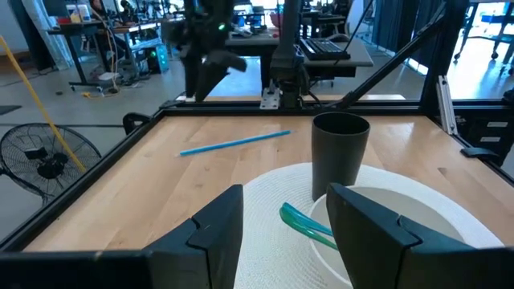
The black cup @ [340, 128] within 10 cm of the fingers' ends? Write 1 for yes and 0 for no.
0

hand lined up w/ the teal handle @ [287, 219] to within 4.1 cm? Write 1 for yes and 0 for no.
0

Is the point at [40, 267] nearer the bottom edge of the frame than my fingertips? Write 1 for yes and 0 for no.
1.

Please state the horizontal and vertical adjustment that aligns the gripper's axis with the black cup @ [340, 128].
Right by 107 mm, down by 48 mm.

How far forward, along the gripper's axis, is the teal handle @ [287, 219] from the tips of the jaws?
114 mm.

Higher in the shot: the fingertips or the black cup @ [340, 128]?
The black cup @ [340, 128].

